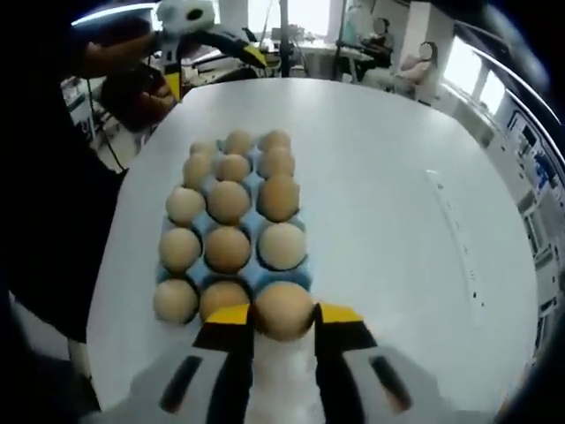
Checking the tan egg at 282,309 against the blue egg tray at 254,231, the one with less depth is the tan egg.
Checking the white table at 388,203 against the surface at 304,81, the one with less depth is the white table at 388,203.
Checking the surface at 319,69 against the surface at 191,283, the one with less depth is the surface at 191,283.
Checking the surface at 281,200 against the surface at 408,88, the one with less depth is the surface at 281,200.
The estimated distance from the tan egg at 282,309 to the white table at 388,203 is 0.20 metres.
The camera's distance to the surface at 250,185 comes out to 0.18 metres.
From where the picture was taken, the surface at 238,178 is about 0.18 metres away.
